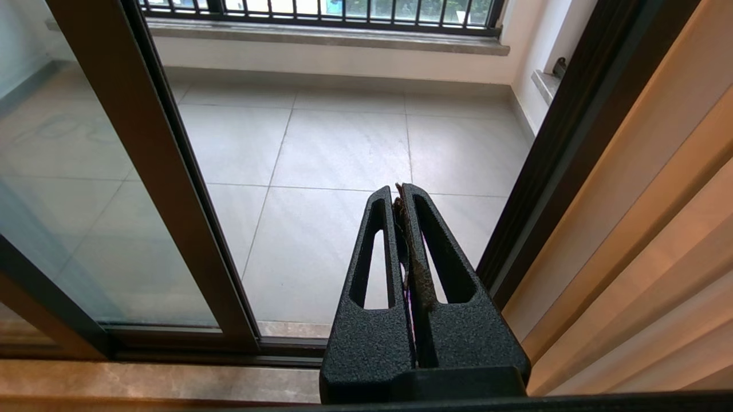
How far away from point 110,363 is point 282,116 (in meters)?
1.37

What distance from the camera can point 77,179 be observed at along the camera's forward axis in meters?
0.60

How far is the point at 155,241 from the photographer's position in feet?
2.40

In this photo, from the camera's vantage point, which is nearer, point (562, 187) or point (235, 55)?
point (562, 187)

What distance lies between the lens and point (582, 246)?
1.647ft

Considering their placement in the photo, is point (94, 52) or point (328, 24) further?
point (328, 24)

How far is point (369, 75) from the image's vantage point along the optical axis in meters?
2.17

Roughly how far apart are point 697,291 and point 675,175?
4.89 inches

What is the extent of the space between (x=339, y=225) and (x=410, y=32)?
124.2cm

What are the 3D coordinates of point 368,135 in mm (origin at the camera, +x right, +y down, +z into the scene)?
(-4, -380, 1923)

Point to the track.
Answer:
(287, 346)

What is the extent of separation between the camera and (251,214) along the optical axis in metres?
1.55

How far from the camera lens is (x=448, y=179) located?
1.75 m

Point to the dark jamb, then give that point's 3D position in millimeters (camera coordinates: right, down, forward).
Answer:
[550, 159], at (264, -72, 538)

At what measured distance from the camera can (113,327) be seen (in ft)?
3.29

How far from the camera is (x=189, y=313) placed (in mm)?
974

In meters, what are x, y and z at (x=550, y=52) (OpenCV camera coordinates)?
(0.821, -0.708, 1.662)

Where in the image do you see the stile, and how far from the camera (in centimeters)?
(149, 171), 58.2 centimeters

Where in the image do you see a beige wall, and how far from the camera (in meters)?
(658, 200), 0.394 meters

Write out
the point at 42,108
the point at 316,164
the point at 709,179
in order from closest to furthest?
the point at 709,179 → the point at 42,108 → the point at 316,164

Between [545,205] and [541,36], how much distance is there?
157.4 cm
